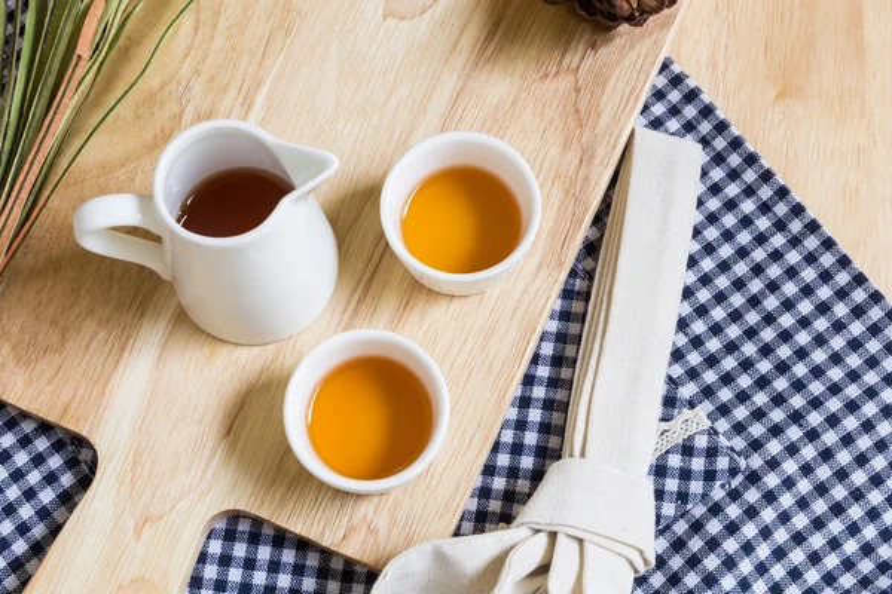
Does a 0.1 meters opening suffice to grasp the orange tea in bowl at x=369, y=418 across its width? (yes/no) yes
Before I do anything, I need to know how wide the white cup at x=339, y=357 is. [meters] 0.065 meters
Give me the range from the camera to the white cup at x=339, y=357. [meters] 0.685 meters
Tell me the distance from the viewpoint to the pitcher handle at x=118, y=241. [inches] 25.9 inches
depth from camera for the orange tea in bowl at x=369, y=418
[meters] 0.685 meters
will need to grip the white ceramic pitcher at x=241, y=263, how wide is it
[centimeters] 9.7 centimeters
